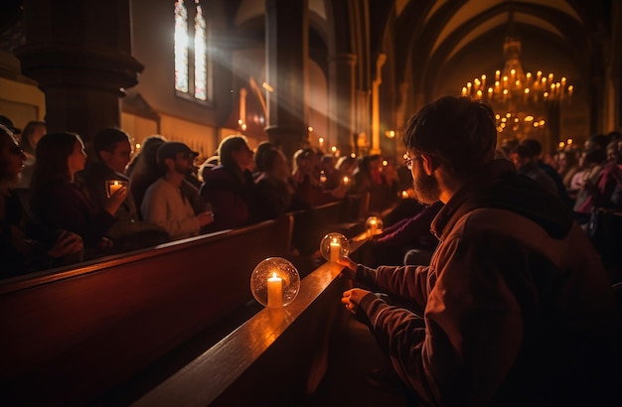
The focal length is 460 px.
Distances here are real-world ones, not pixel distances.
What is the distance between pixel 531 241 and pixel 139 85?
47.1ft

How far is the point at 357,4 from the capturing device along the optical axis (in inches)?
509

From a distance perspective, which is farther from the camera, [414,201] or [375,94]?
[375,94]

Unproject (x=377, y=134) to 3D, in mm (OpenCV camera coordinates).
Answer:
(2208, -2308, 15453)

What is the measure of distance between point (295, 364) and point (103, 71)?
2.91 metres

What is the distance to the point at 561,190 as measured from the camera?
20.6 ft

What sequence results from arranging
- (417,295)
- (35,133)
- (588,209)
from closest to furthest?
(417,295) → (35,133) → (588,209)

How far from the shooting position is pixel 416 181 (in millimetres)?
1656

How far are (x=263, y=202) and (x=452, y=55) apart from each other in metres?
25.7

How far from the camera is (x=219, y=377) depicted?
1.22 metres

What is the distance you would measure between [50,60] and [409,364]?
3655 millimetres

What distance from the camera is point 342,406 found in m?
2.57

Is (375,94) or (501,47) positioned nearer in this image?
(375,94)

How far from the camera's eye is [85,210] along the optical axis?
9.81ft

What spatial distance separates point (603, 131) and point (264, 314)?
63.4 ft

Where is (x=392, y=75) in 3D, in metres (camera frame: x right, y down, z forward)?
(3.36, -5.23, 18.94)

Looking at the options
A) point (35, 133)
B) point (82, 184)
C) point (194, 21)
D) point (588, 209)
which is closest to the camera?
point (82, 184)

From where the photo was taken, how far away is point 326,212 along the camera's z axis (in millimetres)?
6078

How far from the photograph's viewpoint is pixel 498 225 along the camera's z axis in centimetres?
126

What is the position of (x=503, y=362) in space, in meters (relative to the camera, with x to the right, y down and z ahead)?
(0.51, 0.42, 1.22)

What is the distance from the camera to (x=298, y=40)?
7.93 meters

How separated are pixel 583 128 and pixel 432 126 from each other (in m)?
27.2

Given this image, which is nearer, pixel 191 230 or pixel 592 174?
pixel 191 230
